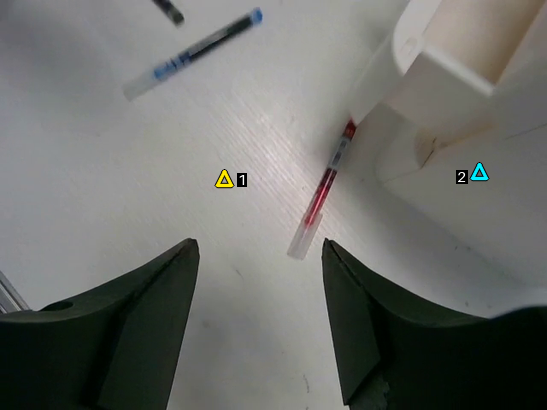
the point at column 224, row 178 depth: 30 cm
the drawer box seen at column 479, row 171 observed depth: 20 cm
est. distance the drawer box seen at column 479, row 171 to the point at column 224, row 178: 19 cm
